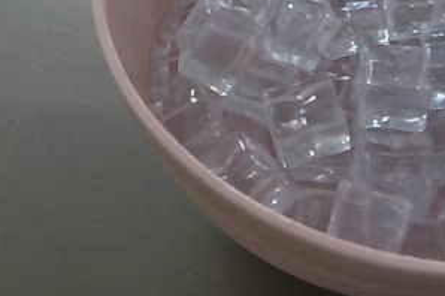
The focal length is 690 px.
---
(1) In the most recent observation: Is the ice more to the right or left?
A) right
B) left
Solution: A) right
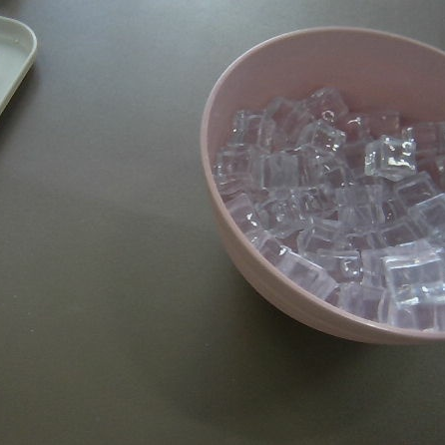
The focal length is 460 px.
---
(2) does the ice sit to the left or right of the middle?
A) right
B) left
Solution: A) right
